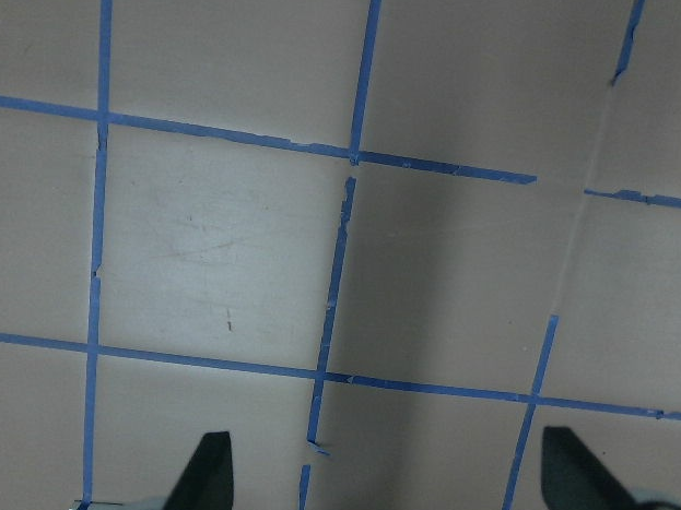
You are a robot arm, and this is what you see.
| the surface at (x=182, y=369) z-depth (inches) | 21.4 |
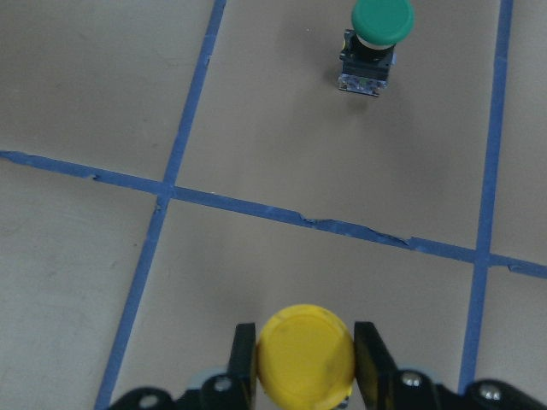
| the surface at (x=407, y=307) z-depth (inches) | 11.0 |
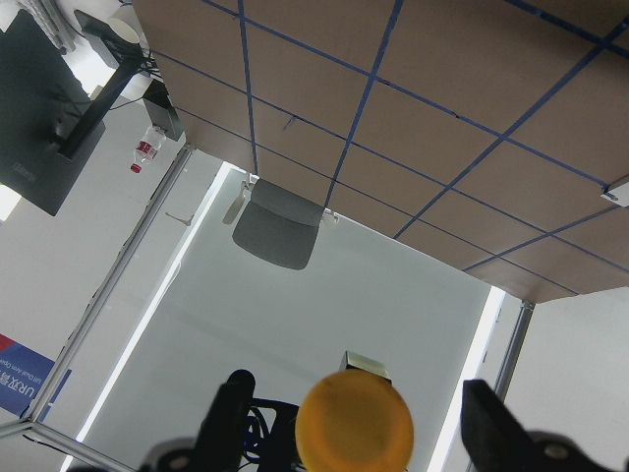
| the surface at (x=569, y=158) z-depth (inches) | 28.9 |
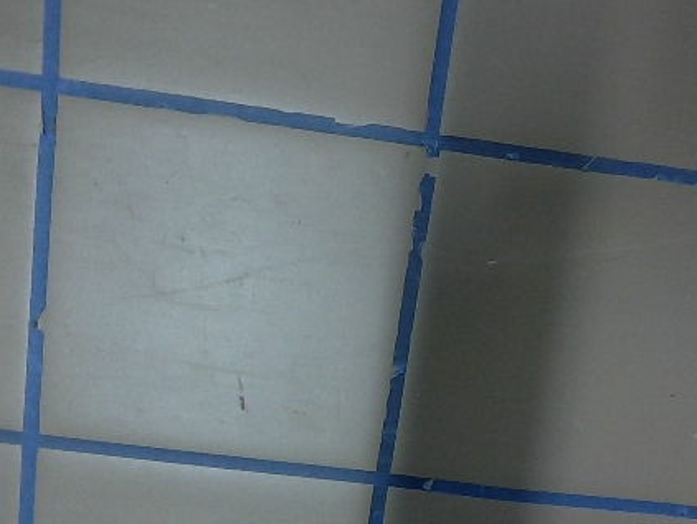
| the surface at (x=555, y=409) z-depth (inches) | 20.7 |
